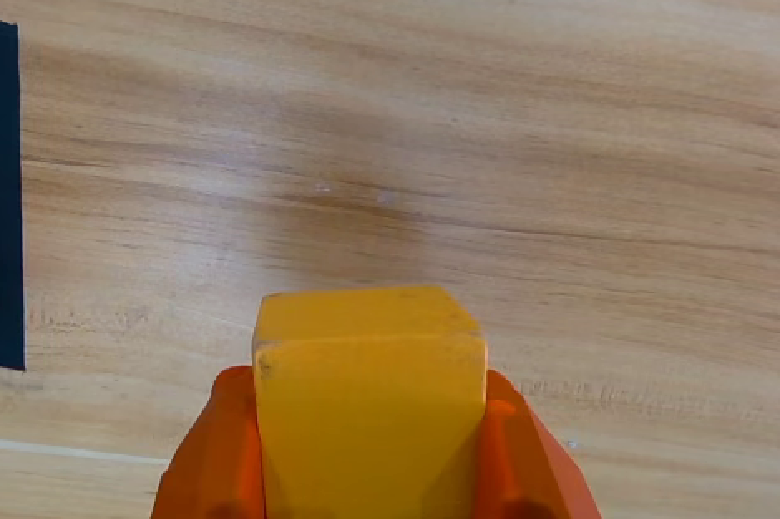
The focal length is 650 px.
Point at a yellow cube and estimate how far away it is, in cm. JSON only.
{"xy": [370, 377], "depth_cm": 11.3}
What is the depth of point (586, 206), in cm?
19.4
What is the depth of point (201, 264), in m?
0.20
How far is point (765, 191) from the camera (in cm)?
19.4
